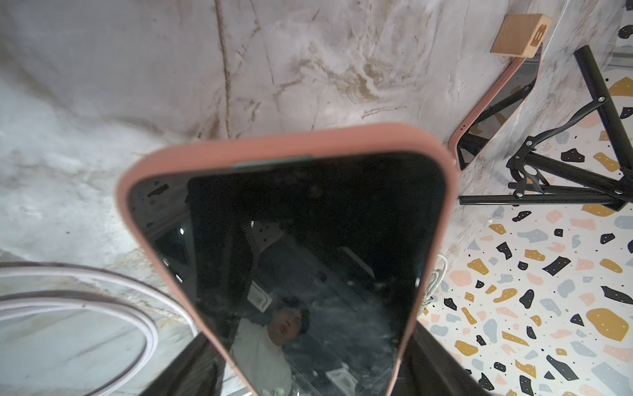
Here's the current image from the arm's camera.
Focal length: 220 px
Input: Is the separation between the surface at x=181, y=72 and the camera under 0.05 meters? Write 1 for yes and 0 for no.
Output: 0
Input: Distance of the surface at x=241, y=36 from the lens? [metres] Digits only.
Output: 0.111
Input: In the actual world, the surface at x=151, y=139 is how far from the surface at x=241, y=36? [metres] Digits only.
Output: 0.066
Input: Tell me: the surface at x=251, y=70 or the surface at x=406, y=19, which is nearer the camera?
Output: surface at x=251, y=70
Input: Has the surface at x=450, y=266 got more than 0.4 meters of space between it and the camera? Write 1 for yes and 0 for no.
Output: 1
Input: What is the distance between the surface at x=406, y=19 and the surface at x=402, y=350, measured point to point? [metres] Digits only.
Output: 0.191
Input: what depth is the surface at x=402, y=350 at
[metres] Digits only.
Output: 0.077
